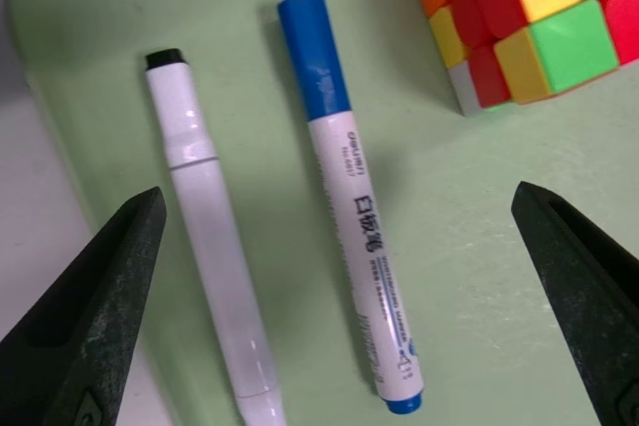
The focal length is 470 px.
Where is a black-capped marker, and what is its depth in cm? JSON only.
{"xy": [207, 243], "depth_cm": 15.4}
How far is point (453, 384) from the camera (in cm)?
18.0
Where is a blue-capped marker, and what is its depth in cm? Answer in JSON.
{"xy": [355, 222], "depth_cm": 15.4}
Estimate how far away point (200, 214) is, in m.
0.153
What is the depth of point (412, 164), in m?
0.170
